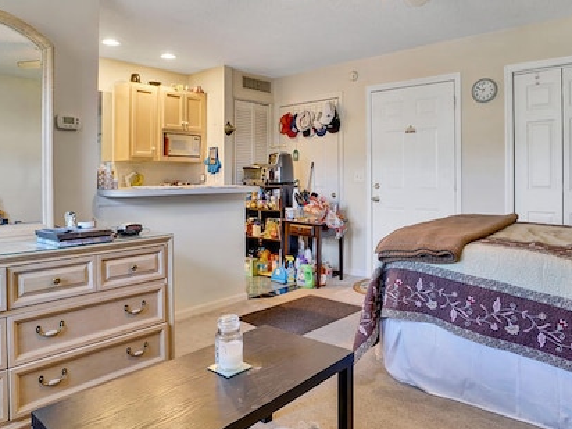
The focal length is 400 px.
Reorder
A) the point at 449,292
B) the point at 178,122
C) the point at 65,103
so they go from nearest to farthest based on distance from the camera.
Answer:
1. the point at 449,292
2. the point at 65,103
3. the point at 178,122

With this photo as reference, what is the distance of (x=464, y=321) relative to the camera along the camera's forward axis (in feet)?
6.56

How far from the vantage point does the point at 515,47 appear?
351 cm

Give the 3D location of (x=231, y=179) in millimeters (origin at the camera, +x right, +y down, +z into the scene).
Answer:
(-669, -429, 4904)

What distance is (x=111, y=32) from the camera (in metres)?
3.54

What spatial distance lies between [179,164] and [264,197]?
1165 mm

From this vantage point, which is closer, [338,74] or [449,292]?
[449,292]

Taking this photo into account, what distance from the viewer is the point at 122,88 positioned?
14.1 ft

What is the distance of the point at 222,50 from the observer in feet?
13.4

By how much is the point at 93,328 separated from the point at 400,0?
294 cm

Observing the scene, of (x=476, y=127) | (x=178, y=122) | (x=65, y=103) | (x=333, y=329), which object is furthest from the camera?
(x=178, y=122)

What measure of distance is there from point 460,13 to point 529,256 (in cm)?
223

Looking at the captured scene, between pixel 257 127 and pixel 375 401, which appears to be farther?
pixel 257 127

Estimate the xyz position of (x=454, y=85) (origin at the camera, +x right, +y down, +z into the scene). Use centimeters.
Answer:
(162, -125, 386)

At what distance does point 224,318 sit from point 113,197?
175cm

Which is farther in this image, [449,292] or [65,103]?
[65,103]

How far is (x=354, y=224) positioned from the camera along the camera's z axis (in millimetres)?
4683

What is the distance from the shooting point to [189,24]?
335 centimetres

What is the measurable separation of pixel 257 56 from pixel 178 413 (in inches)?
152

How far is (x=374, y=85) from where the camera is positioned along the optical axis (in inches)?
172

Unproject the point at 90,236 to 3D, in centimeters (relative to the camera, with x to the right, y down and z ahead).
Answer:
(-103, 11, 212)

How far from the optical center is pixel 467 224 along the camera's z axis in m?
2.53

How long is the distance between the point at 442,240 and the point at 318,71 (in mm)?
3353
